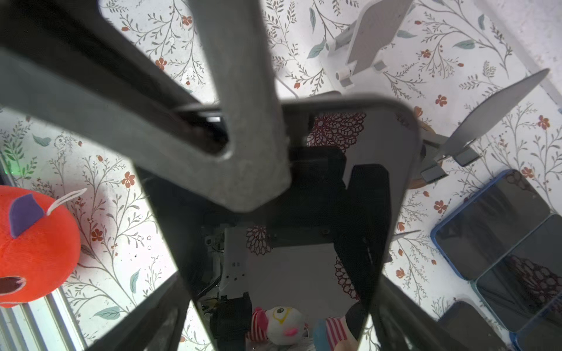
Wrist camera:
Relative to the gripper, the phone near (x=500, y=215) is on the right.
Using the gripper's own axes, the move from the fingertips to the pink plush toy near (x=278, y=324) is 0.1 centimeters right, 0.8 centimeters down and 1.4 centimeters back.
The phone near (x=500, y=215) has a depth from the camera of 25.5 centimeters.
